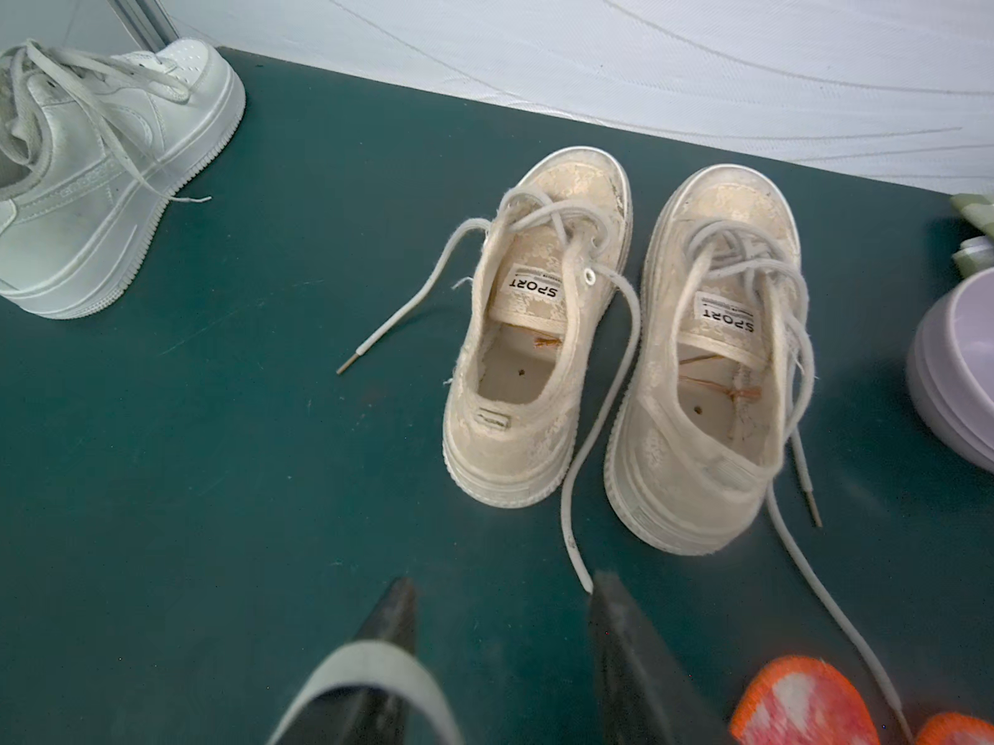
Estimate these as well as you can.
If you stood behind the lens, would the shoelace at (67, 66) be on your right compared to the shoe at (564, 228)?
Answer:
No.
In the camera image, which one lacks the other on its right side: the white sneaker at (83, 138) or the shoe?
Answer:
The shoe.
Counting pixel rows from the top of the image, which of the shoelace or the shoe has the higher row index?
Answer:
The shoe.
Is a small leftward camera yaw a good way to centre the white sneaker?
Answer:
Yes.
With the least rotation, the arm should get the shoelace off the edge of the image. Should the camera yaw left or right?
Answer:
Right.
